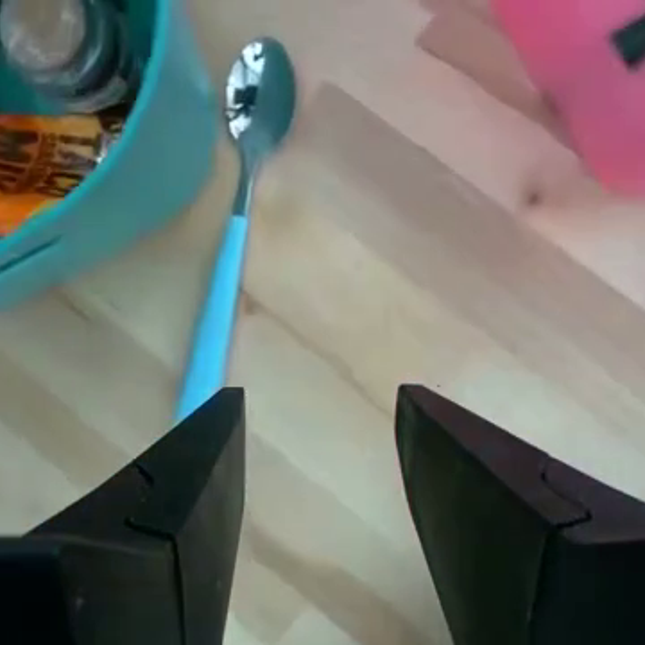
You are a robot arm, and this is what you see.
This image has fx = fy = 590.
1. To drag a cursor across this photo from the shiny metal spoon near column 262, row 79 to the orange packet near column 2, row 163, which way would you move the mouse, left or right?
Left.
2. If the light blue handle near column 205, row 375 were nudged slightly leftward in the image, would it get farther sideways from the orange packet near column 2, row 163?
No.
